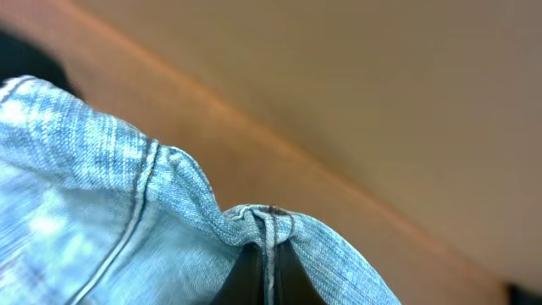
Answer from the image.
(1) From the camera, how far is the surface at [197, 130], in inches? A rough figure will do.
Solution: ~10 in
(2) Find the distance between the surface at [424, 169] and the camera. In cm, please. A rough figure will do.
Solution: ~28 cm
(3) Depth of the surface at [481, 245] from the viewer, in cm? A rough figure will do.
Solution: ~38 cm
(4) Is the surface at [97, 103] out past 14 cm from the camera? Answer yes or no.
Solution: yes
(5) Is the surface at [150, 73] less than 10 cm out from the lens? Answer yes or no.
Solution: no
